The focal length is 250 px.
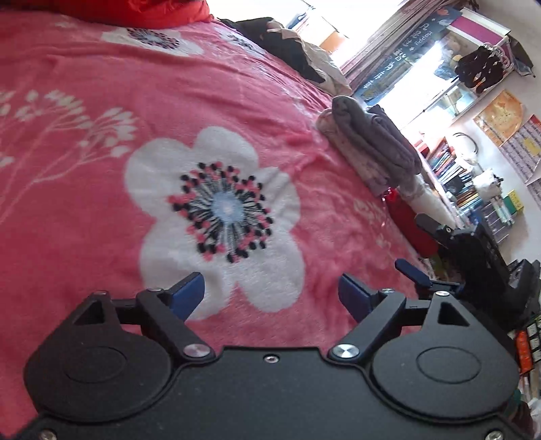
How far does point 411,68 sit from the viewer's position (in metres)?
1.61

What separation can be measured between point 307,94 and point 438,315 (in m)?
0.76

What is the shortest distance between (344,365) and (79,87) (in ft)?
1.04

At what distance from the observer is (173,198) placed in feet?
0.69

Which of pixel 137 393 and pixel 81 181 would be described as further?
pixel 81 181

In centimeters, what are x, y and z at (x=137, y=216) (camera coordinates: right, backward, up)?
(-10.5, -17.7, 0.1)

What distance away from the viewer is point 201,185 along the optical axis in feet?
0.79

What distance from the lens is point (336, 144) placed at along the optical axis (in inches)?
22.15

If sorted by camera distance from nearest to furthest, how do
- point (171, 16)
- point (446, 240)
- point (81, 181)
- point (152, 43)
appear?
1. point (81, 181)
2. point (446, 240)
3. point (152, 43)
4. point (171, 16)

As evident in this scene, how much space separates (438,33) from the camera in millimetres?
1356

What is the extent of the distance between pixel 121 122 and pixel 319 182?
29.7 cm

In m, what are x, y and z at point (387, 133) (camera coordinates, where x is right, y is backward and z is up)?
(0.257, -0.498, 0.188)

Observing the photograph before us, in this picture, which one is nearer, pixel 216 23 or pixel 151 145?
pixel 151 145

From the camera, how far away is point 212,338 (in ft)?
0.55

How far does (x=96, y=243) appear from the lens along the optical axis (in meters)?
0.14

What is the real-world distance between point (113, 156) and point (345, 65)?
2288 mm

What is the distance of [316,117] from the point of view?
2.050 ft

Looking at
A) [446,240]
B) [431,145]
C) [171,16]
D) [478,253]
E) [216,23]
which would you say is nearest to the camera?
[478,253]

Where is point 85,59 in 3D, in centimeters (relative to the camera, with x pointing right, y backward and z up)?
(-23.9, -20.4, 20.3)

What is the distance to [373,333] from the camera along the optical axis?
6.7cm

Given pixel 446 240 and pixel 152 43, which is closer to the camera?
pixel 446 240

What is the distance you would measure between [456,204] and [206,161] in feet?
5.33

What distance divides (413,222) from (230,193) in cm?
48.4
